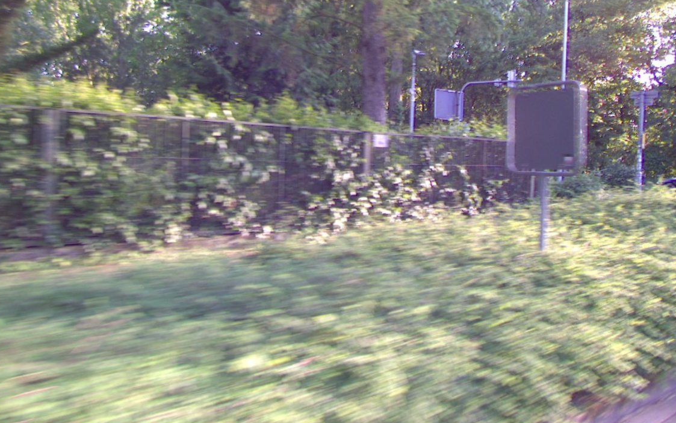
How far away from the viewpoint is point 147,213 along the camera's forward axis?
7.56 metres

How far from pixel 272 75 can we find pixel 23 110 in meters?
12.6

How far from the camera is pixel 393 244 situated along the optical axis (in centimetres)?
540

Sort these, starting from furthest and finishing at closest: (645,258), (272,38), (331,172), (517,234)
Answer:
(272,38), (331,172), (517,234), (645,258)

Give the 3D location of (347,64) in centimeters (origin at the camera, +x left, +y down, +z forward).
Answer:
(-19, -297, 1235)

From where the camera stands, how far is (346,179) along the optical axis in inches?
391

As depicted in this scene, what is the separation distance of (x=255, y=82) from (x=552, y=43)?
33774mm

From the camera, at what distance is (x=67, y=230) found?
22.6 ft

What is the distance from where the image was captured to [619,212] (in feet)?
23.9

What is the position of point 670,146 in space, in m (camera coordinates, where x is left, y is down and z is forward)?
(-23.24, -4.42, 42.52)

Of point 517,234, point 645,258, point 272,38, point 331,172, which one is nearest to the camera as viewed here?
point 645,258

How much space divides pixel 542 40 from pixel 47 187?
42573mm

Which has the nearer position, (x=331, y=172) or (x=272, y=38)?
(x=331, y=172)

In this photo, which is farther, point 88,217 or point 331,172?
point 331,172

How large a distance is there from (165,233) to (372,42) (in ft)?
21.4

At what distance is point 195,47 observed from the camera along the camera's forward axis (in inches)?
724

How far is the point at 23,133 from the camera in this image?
6.63m

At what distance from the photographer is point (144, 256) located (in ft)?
24.2

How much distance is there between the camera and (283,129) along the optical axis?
8.86 metres

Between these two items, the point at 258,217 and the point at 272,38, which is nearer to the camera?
the point at 258,217

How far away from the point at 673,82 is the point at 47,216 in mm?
46265

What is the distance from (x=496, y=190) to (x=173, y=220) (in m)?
7.21

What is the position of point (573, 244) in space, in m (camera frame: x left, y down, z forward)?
(-1.98, 0.26, 5.15)
